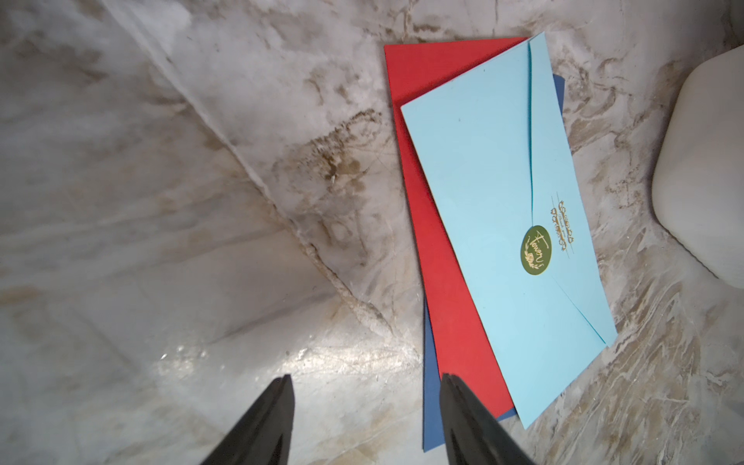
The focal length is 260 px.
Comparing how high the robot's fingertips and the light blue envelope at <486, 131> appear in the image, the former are lower.
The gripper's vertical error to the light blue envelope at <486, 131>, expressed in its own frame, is 0.072 m up.
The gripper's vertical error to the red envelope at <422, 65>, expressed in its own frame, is 0.103 m up.
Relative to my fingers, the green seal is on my right.
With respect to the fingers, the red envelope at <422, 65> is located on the right.
